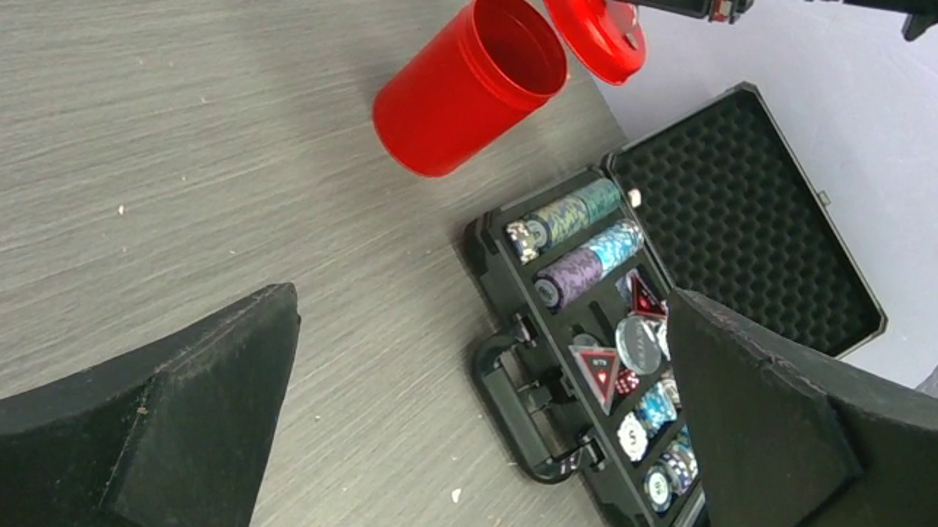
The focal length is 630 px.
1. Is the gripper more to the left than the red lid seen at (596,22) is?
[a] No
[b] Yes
b
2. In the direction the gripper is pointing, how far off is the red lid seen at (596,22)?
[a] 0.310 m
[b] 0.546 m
a
